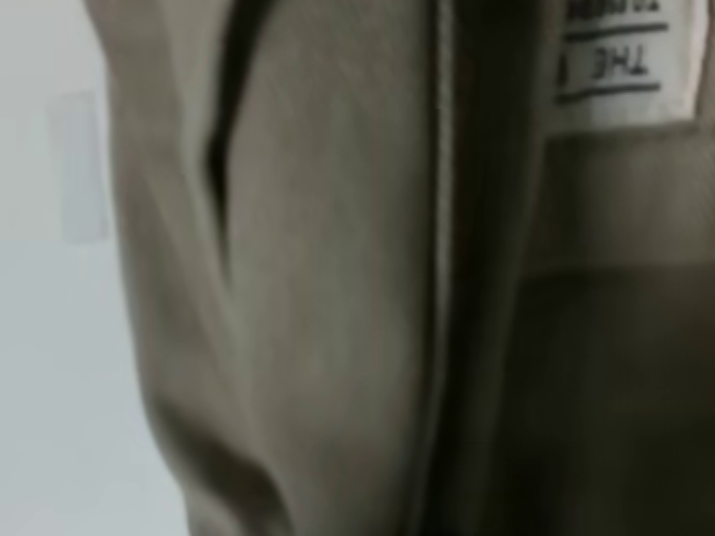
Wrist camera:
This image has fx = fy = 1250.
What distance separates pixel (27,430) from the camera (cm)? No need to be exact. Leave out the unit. 25
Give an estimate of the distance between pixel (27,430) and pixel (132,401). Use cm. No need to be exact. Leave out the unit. 3
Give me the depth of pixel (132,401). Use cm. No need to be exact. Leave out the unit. 23
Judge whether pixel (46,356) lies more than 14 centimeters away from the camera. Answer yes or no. Yes
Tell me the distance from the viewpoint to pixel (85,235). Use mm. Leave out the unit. 237
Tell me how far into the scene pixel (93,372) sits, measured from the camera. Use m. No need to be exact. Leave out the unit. 0.24
